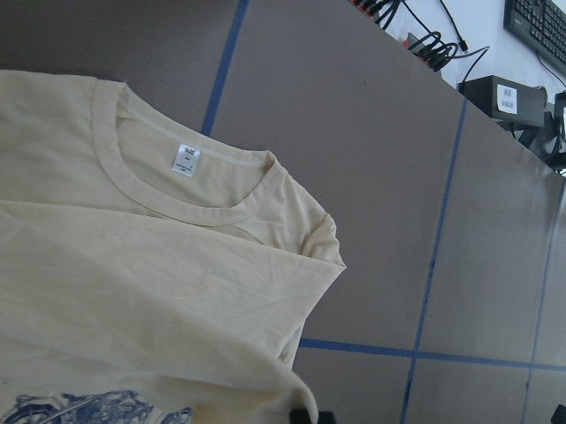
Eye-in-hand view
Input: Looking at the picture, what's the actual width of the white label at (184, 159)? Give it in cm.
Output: Around 2.0 cm, I'd say.
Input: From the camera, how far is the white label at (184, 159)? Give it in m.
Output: Looks like 0.372 m.
